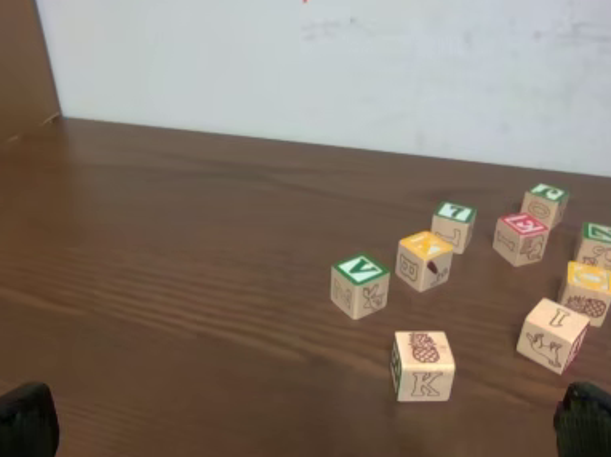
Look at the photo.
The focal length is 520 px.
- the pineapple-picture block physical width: 3.4 centimeters
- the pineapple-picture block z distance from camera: 28.8 centimeters
